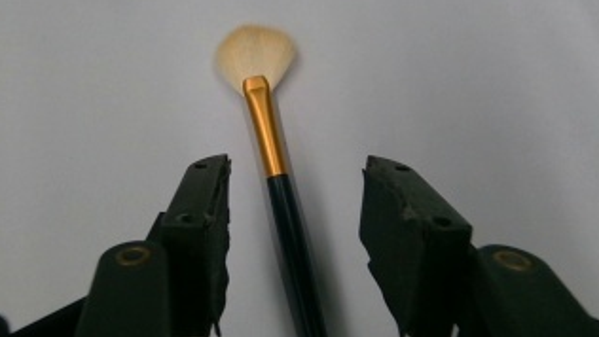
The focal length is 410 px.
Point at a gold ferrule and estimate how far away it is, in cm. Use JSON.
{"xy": [254, 86], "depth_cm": 13.7}
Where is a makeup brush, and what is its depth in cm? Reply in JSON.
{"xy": [256, 48], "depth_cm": 14.1}
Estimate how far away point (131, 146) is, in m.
0.144
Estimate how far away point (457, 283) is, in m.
0.071
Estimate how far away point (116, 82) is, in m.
0.151
